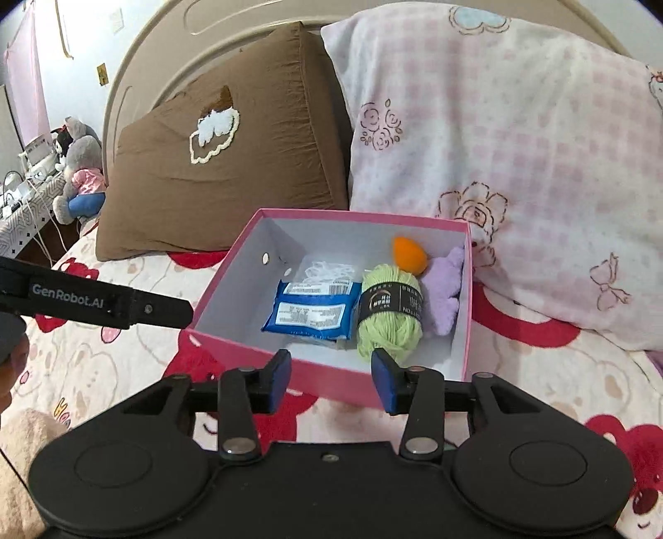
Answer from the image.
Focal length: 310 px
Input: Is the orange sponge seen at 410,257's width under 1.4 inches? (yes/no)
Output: no
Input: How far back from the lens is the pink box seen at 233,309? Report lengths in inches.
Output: Depth: 15.0 inches.
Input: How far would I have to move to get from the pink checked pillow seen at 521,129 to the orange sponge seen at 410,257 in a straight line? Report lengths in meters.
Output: Close to 0.216 meters.
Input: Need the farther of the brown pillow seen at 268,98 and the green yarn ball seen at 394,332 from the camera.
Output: Looks like the brown pillow.
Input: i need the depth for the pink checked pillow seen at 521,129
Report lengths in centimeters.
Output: Maybe 28.2 centimeters.
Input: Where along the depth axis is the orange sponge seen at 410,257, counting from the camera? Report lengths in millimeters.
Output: Looks like 362 millimeters.
